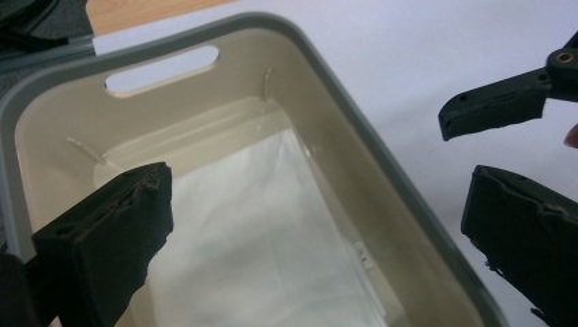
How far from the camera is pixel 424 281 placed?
177 mm

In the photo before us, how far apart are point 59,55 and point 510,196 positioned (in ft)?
4.810

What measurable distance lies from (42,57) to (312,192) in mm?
1365

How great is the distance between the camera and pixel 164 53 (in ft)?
0.676

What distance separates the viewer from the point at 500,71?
0.332 meters

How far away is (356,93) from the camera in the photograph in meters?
0.303

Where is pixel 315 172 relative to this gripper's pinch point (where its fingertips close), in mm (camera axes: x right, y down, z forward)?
(13, 5, 146)

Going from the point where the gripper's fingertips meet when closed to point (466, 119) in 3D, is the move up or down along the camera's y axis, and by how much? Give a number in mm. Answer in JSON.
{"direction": "up", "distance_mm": 22}

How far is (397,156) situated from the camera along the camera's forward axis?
27.6cm

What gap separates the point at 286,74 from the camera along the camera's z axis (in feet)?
0.806

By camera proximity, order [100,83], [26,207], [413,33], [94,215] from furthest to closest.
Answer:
[413,33], [100,83], [26,207], [94,215]

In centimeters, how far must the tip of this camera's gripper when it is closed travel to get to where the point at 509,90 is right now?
8.8

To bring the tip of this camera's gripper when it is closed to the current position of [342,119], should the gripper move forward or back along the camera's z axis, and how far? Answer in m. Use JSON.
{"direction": "forward", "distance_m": 0.085}

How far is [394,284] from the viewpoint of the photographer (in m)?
0.216

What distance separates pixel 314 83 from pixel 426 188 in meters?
0.142

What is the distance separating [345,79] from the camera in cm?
30.9

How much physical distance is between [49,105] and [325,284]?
0.701 ft

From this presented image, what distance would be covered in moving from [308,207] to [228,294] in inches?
2.95

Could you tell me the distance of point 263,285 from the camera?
18.9 centimetres

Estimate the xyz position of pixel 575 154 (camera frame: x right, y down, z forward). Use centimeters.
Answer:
(28.7, -0.9, 29.4)

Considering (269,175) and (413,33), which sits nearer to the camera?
(269,175)

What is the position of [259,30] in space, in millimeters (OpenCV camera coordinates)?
(-22, -101, 223)

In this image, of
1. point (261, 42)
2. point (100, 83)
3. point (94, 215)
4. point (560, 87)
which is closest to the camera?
point (94, 215)

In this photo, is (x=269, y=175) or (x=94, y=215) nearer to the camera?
(x=94, y=215)

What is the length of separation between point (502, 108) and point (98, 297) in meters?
0.155

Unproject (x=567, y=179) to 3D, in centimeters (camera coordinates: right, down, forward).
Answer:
(26.8, 1.5, 28.2)

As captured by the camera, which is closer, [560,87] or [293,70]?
[560,87]
